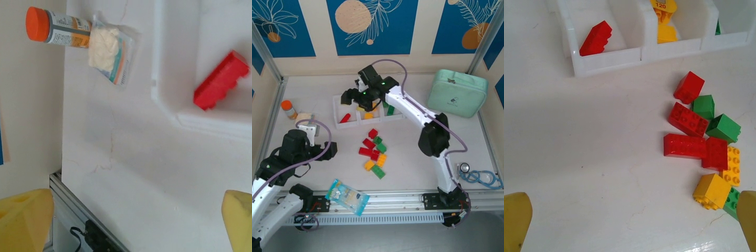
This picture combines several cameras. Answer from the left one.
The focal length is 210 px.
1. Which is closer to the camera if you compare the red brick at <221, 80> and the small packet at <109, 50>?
the red brick
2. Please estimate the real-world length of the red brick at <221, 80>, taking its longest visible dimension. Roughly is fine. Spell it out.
sixty-four millimetres
